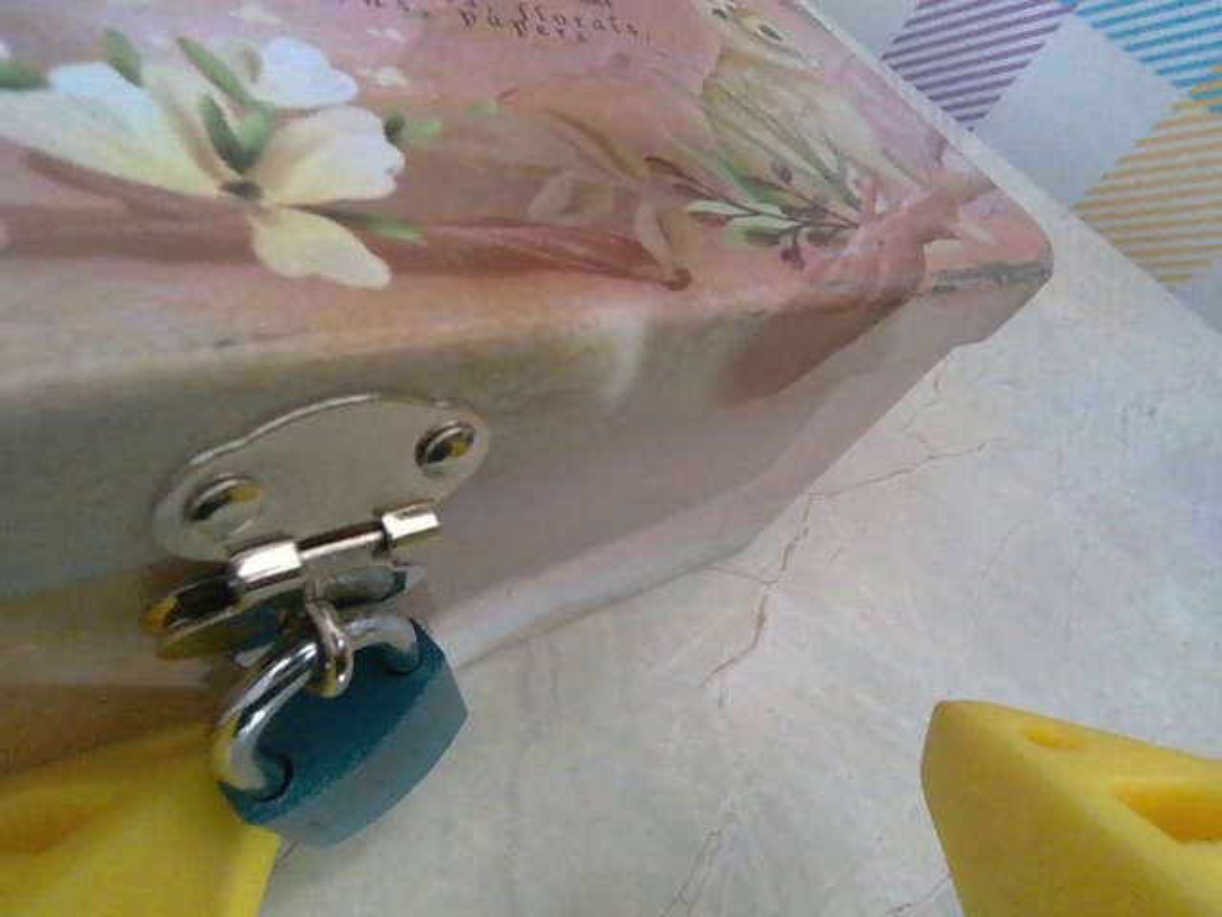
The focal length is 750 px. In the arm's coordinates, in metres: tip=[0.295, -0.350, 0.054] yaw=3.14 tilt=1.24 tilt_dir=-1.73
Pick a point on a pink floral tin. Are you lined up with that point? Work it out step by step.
Pink floral tin: at (575, 247)
Going straight down, the gripper lands at: (517, 824)
Error right in the picture: about -0.026 m (measured parallel to the ground, though from here the point appears right of the landing spot)
Error up in the picture: about 0.019 m
Picture right, in the arm's axes = (cos(yaw), sin(yaw)) = (cos(3.14), sin(3.14)) = (-1.000, 0.002)
Picture up, in the arm's axes = (-sin(yaw), cos(yaw)) = (-0.002, -1.000)
Move = error right * picture right + error up * picture up = -0.026 * (-1.000, 0.002) + 0.019 * (-0.002, -1.000) = (0.026, -0.019) m
New position = tip + move = (0.295, -0.350) + (0.026, -0.019) = (0.321, -0.369) m
Length of the move = sqrt(0.026^2 + (-0.019)^2) = 0.032 m
Lined up (within 0.02 m)? 0.032 >= 0.02, so no
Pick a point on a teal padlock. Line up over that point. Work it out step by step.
Teal padlock: at (356, 740)
Going straight down, the gripper lands at: (517, 824)
Error right in the picture: about -0.031 m
Error up in the picture: about -0.007 m (measured parallel to the ground, though from here the point appears above the landing spot)
Picture right, in the arm's axes = (cos(yaw), sin(yaw)) = (cos(3.14), sin(3.14)) = (-1.000, 0.002)
Picture up, in the arm's axes = (-sin(yaw), cos(yaw)) = (-0.002, -1.000)
Move = error right * picture right + error up * picture up = -0.031 * (-1.000, 0.002) + (-0.007) * (-0.002, -1.000) = (0.031, 0.007) m
New position = tip + move = (0.295, -0.350) + (0.031, 0.007) = (0.326, -0.343) m
Length of the move = sqrt(0.031^2 + 0.007^2) = 0.032 m
Already lined up (within 0.02 m)? 0.032 >= 0.02, so no
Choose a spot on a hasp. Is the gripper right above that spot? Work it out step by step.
Hasp: at (316, 488)
Going straight down, the gripper lands at: (517, 824)
Error right in the picture: about -0.040 m
Error up in the picture: about -0.001 m
Picture right, in the arm's axes = (cos(yaw), sin(yaw)) = (cos(3.14), sin(3.14)) = (-1.000, 0.002)
Picture up, in the arm's axes = (-sin(yaw), cos(yaw)) = (-0.002, -1.000)
Move = error right * picture right + error up * picture up = -0.040 * (-1.000, 0.002) + (-0.001) * (-0.002, -1.000) = (0.040, 0.001) m
New position = tip + move = (0.295, -0.350) + (0.040, 0.001) = (0.335, -0.349) m
Length of the move = sqrt(0.040^2 + 0.001^2) = 0.040 m
Lined up (within 0.02 m)? 0.040 >= 0.02, so no
